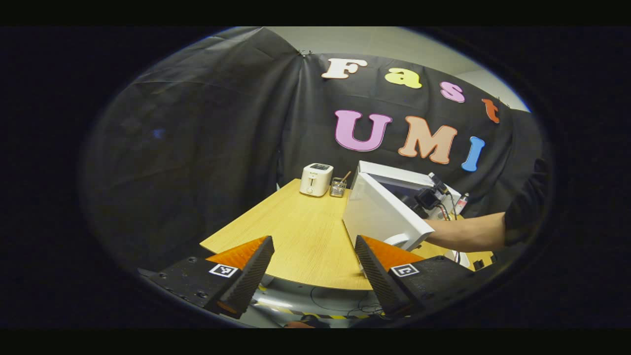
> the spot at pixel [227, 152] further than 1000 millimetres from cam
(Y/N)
N
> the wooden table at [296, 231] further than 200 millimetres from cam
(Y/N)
Y
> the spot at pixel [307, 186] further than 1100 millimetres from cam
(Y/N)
N
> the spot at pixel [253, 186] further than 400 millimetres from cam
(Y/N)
Y
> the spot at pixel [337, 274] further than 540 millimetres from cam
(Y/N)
N
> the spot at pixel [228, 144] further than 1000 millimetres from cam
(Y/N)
N
